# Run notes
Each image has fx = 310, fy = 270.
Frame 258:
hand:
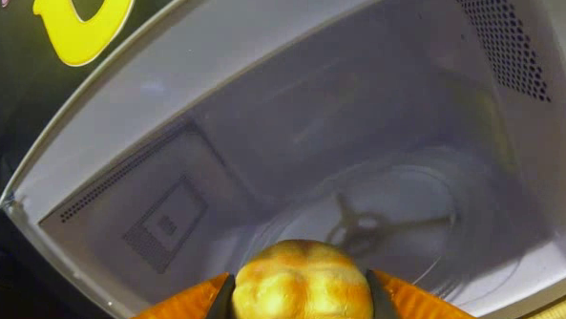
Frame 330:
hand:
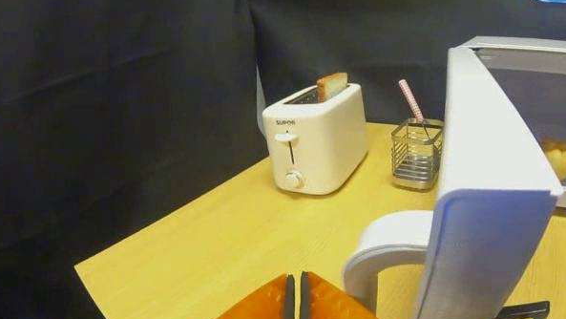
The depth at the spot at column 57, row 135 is 59 cm.
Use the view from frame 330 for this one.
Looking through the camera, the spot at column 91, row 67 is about 62 cm away.
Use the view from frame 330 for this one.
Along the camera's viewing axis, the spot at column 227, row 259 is 39 cm out.
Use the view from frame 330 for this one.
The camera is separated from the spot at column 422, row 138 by 49 cm.
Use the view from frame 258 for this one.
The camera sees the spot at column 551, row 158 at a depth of 11 cm.
